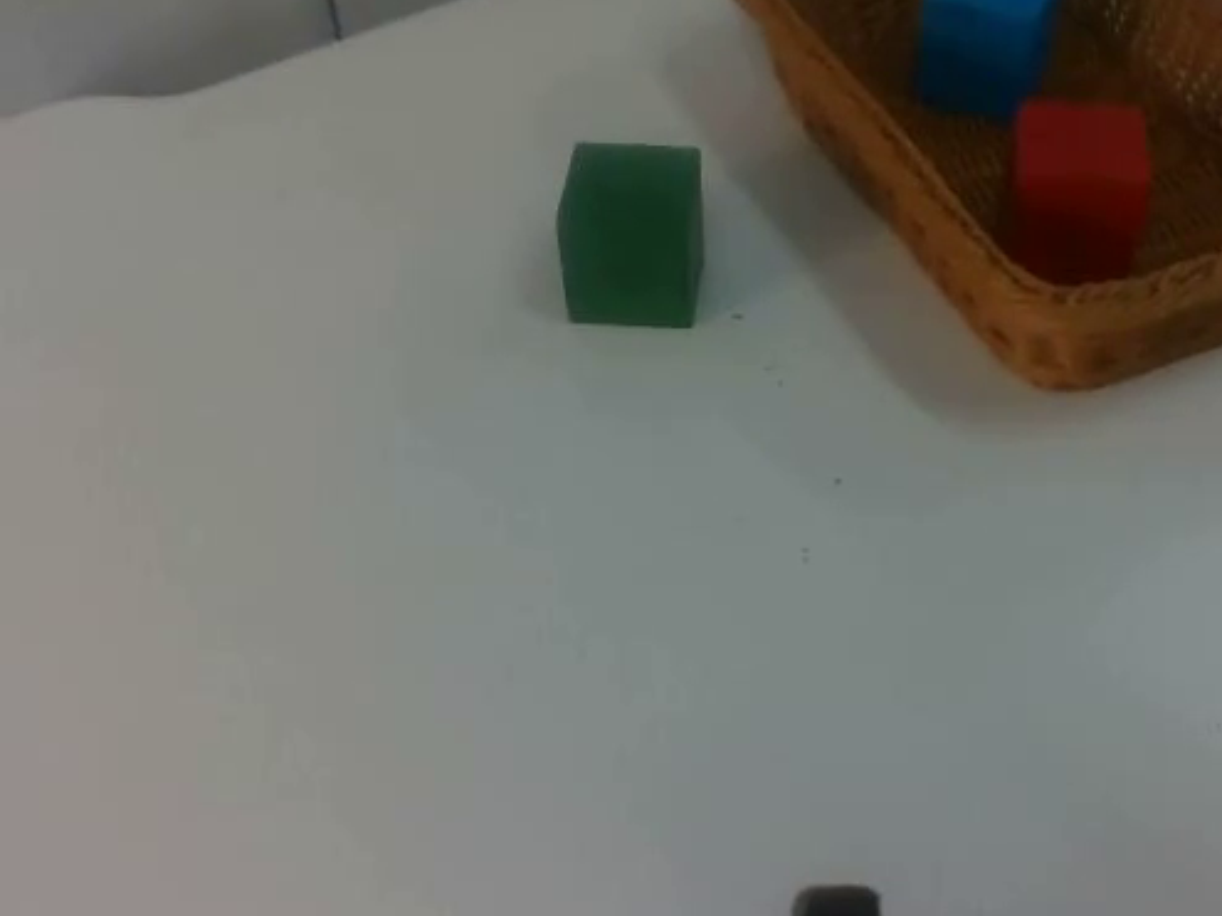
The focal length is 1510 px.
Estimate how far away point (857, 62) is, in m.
0.69
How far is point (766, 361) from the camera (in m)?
0.58
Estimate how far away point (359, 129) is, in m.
0.67
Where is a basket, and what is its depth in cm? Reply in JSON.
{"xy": [1186, 324], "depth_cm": 55.6}
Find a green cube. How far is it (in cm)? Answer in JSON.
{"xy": [630, 230], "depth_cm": 55.8}
